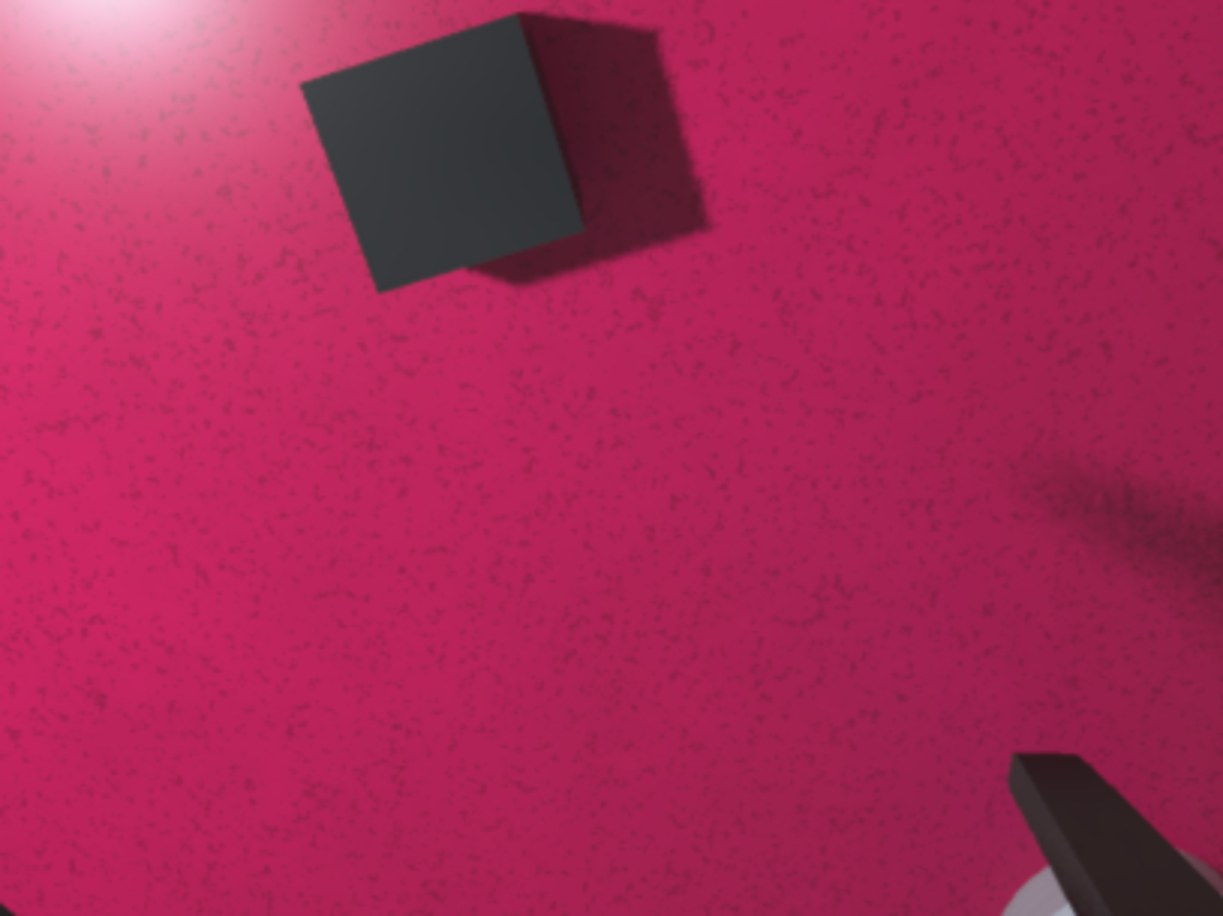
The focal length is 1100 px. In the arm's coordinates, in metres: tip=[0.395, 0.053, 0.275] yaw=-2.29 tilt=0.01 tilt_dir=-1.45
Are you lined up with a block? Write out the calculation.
Block: at (449, 151)
Spot straight below the gripper: (534, 233)
Offset right in the picture ≈ -0.019 m
Offset up in the picture ≈ 0.031 m
Picture right, in the arm's axes = (cos(yaw), sin(yaw)) = (cos(-2.29), sin(-2.29)) = (-0.659, -0.752)
Picture up, in the arm's axes = (-sin(yaw), cos(yaw)) = (0.752, -0.659)
Move = offset right * picture right + offset up * picture up = -0.019 * (-0.659, -0.752) + 0.031 * (0.752, -0.659) = (0.036, -0.006) m
Goal = tip + move = (0.395, 0.053) + (0.036, -0.006) = (0.431, 0.047) m
Length of the move = sqrt(0.036^2 + (-0.006)^2) = 0.036 m
Lined up (within 0.02 m)? 0.036 >= 0.02, so no
